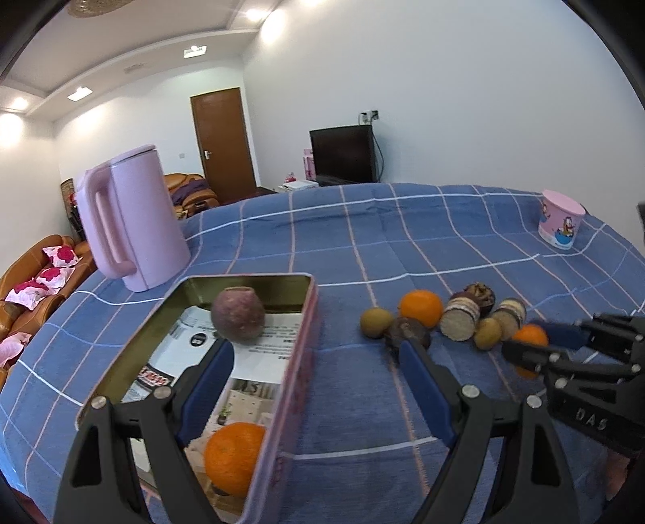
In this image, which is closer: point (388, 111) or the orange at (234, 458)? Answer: The orange at (234, 458)
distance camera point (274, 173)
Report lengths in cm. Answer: Roughly 338.9 cm
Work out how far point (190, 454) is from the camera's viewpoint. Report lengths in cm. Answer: Roughly 12.0 cm
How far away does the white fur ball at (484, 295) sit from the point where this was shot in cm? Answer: White fur ball not visible
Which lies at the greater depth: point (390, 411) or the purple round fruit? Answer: The purple round fruit
